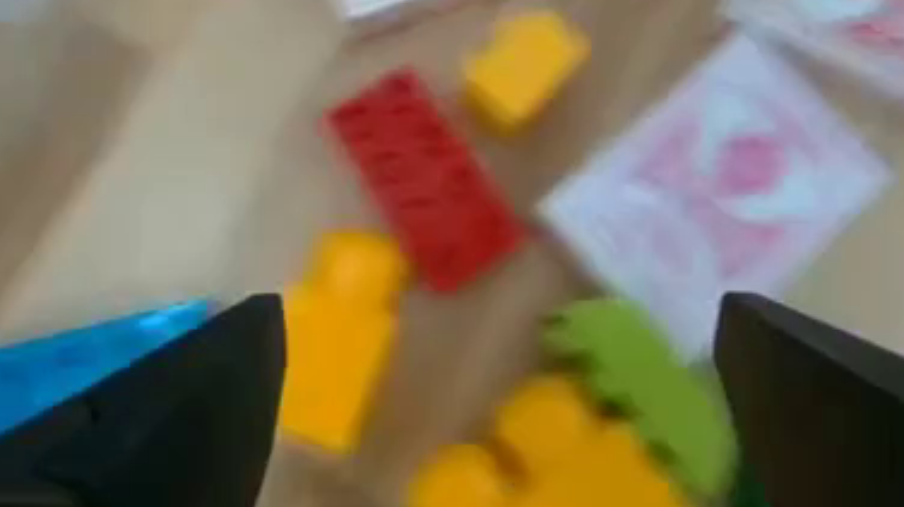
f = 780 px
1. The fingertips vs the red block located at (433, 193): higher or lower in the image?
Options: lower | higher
lower
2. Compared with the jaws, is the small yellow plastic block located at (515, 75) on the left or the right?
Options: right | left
right
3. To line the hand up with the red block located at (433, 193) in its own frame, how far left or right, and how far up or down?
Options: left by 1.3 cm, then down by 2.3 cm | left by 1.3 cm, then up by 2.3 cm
left by 1.3 cm, then down by 2.3 cm
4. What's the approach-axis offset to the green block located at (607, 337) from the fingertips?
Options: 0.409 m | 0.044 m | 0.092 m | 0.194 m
0.092 m
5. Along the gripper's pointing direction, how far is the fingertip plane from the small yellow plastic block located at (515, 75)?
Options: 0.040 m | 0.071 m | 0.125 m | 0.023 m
0.125 m
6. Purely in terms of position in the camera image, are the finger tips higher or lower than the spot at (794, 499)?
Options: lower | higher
higher
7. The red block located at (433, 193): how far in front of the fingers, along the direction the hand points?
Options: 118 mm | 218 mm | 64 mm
118 mm
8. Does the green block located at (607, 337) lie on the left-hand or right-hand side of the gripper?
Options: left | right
right
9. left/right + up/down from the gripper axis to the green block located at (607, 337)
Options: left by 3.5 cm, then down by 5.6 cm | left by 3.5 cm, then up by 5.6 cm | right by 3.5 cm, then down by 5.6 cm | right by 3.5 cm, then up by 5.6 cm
right by 3.5 cm, then down by 5.6 cm
